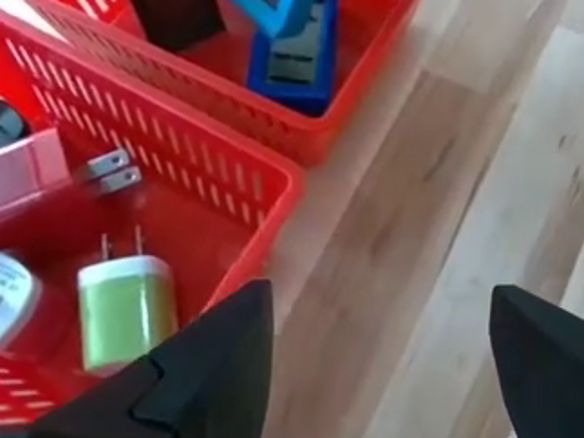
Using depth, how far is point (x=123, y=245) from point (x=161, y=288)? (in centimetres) 3.9 centimetres
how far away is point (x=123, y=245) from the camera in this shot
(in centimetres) 23.2 centimetres
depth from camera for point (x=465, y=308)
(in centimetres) 21.4 centimetres
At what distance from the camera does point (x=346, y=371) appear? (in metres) 0.210 metres
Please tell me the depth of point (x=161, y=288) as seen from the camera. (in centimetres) 20.2 centimetres
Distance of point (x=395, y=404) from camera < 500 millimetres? yes
